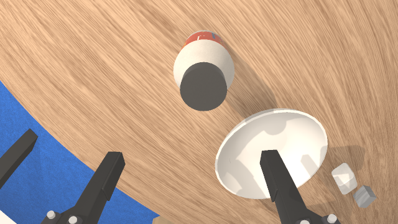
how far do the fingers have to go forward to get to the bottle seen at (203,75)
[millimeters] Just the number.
18

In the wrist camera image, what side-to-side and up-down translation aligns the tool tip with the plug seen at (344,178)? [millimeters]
right: 270; down: 154

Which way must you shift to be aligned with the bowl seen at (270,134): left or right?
right

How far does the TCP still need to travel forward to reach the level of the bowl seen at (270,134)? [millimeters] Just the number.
140

